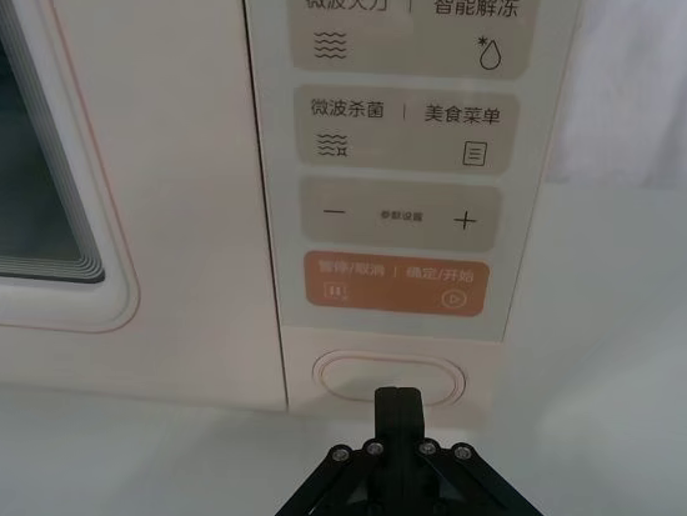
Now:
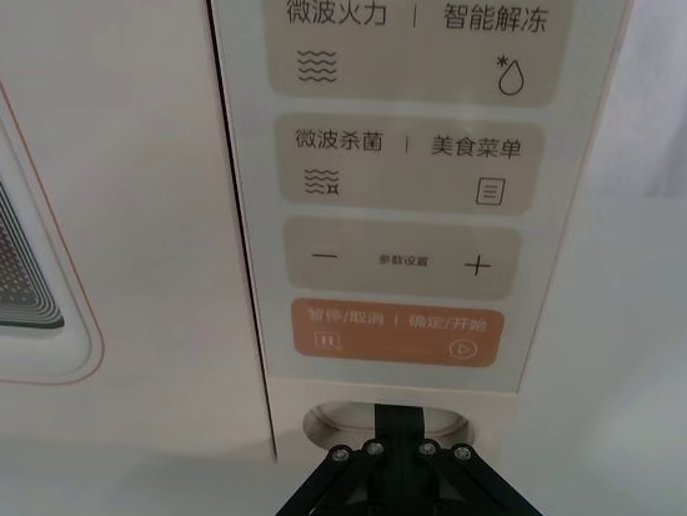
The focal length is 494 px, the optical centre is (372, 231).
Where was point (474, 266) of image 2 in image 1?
[461, 221]
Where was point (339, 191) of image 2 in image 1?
[347, 153]
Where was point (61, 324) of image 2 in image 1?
[102, 278]
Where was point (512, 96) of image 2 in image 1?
[491, 71]
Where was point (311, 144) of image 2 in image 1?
[324, 112]
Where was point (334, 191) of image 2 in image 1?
[342, 153]
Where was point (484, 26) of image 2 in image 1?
[467, 12]
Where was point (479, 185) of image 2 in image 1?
[465, 148]
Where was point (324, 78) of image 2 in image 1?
[335, 55]
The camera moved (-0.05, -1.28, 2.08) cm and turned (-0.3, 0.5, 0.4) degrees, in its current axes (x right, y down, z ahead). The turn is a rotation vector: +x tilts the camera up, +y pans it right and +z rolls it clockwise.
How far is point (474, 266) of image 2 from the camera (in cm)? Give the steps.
Same point in image 1: (461, 221)
Lens distortion: small
Without the rotation = (461, 221) rotated by (0.3, -0.5, -0.4) degrees = (456, 218)
Parallax in y = 218 - 266 = -48 px
Pixels from centre = 218 - 231 = -13 px
Depth = (focal length × move down - pixels from centre × move ahead) / parallax = (494 × (-1.28) - (-13) × 2.08) / (-48) = (-632.32 - (-27.04)) / (-48) = -605.28 / (-48) = 12.6 cm
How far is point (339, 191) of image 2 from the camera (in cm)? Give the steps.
Same point in image 1: (347, 153)
Lens distortion: small
Without the rotation = (347, 153) rotated by (0.3, -0.5, -0.4) degrees = (342, 151)
Parallax in y = 151 - 191 = -40 px
Pixels from centre = 151 - 231 = -80 px
Depth = (focal length × move down - pixels from centre × move ahead) / parallax = (494 × (-1.28) - (-80) × 2.08) / (-40) = (-632.32 - (-166.4)) / (-40) = -465.92 / (-40) = 11.6 cm
